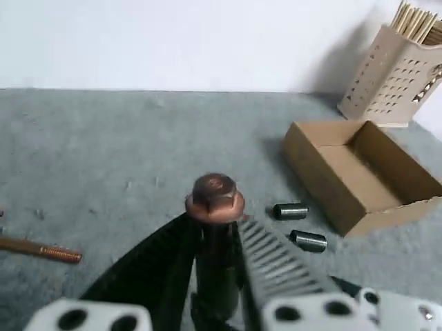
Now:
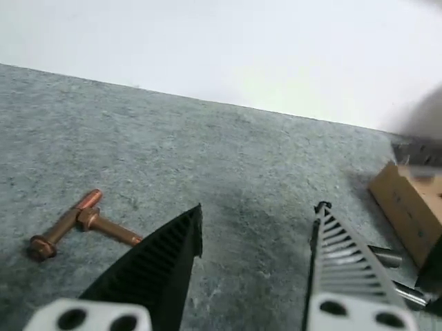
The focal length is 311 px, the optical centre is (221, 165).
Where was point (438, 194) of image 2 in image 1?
[343, 144]
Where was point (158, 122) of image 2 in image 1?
[60, 123]
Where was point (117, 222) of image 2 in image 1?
[23, 236]
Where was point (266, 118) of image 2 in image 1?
[177, 99]
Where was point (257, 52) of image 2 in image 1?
[153, 34]
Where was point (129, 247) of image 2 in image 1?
[39, 259]
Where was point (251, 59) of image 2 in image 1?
[149, 42]
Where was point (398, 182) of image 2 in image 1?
[300, 142]
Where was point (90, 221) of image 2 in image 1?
out of view
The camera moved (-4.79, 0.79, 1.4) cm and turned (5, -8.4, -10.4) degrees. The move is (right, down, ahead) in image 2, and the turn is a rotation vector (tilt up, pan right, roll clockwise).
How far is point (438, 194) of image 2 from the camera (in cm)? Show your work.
Match in image 1: (343, 144)
Lens distortion: small
Without the rotation = (343, 144) rotated by (-5, 8.4, 10.4) degrees = (399, 199)
Disparity in x = 399 − 438 = -39 px
Pixels from centre = 399 − 221 = 178 px
Depth = (focal length × move right − pixels from centre × move ahead) / disparity = (311 × (-4.79) − 178 × 1.4) / (-39) = (-1489.69 − 249.2) / (-39) = -1738.89 / (-39) = 44.6 cm
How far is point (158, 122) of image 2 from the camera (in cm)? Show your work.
Match in image 1: (60, 123)
Lens distortion: small
Without the rotation = (60, 123) rotated by (-5, 8.4, 10.4) degrees = (122, 130)
Disparity in x = 122 − 158 = -36 px
Pixels from centre = 122 − 221 = -99 px
Depth = (focal length × move right − pixels from centre × move ahead) / disparity = (311 × (-4.79) − (-99) × 1.4) / (-36) = (-1489.69 − (-138.6)) / (-36) = -1351.09 / (-36) = 37.5 cm
